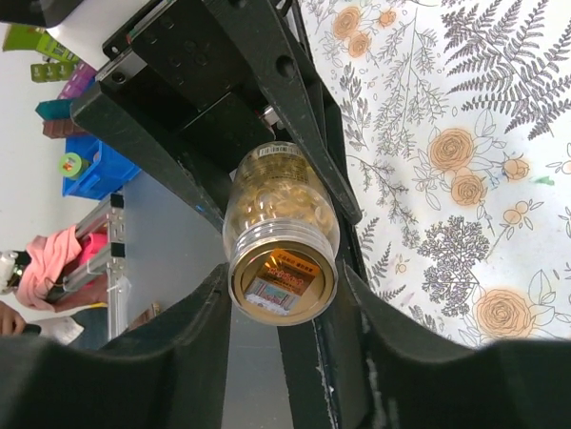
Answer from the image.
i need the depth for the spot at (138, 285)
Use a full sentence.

The estimated depth of the spot at (138, 285) from the camera is 68.5 centimetres.

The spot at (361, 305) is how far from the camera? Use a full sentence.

The estimated depth of the spot at (361, 305) from the camera is 9.8 centimetres.

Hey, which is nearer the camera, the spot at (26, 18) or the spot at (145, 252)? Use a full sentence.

Between the spot at (145, 252) and the spot at (26, 18), the nearer to the camera turns out to be the spot at (26, 18).

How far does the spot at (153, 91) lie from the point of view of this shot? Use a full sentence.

The distance between the lens and the spot at (153, 91) is 18.7 centimetres.

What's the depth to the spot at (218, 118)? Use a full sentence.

The spot at (218, 118) has a depth from the camera of 20.5 centimetres.

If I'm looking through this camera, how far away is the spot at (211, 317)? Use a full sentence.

Looking through the camera, the spot at (211, 317) is about 9.2 centimetres away.

